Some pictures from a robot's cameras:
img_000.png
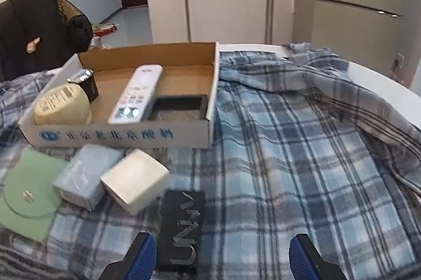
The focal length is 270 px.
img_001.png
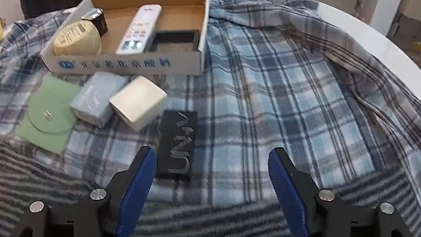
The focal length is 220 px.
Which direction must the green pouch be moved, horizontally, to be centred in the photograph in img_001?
right

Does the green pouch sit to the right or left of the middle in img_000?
left

